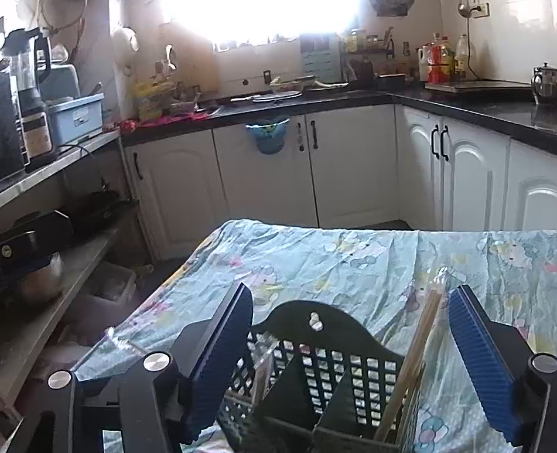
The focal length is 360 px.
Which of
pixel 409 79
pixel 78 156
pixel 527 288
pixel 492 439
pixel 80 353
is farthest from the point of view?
pixel 409 79

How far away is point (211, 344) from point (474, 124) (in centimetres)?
105.7

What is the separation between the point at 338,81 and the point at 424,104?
2.891ft

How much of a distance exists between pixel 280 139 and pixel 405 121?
54.5 cm

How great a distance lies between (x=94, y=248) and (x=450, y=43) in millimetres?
2100

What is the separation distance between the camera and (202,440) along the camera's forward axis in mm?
333

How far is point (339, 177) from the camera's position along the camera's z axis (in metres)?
1.634

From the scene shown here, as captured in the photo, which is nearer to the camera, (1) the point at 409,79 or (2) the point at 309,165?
(2) the point at 309,165

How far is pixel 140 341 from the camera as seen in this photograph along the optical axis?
0.502m

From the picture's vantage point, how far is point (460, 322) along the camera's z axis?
10.1 cm

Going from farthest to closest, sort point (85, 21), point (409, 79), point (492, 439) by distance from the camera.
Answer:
point (409, 79)
point (85, 21)
point (492, 439)

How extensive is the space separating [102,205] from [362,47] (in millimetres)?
1579

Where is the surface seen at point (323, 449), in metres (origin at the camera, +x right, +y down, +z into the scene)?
(0.025, 0.169, 0.234)

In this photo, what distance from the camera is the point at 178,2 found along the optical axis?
179.5 centimetres

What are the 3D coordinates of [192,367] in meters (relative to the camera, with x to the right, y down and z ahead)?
(-0.023, 0.035, 0.084)

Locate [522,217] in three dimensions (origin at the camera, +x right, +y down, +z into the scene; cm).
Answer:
(60.8, -1.5, 75.6)

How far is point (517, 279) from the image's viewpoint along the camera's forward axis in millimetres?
448

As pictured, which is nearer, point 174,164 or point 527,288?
point 527,288

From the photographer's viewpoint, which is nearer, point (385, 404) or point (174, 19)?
point (385, 404)

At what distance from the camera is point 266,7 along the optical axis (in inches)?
72.27

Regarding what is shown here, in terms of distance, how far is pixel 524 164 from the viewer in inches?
27.78

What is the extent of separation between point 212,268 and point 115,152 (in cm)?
111.7

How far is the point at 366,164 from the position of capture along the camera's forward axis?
1.613 metres
